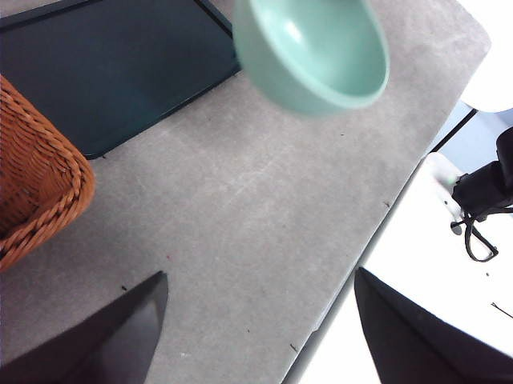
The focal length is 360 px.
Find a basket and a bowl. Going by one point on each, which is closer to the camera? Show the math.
Basket: at (32, 193), depth ≈ 28.9 cm
Bowl: at (313, 52), depth ≈ 36.7 cm
Compare the depths: 28.9 < 36.7
Closer to the camera: basket
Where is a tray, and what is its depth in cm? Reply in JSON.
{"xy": [105, 72], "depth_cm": 36.9}
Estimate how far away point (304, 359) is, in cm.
33.6
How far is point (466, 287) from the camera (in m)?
0.453
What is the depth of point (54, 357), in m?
0.074
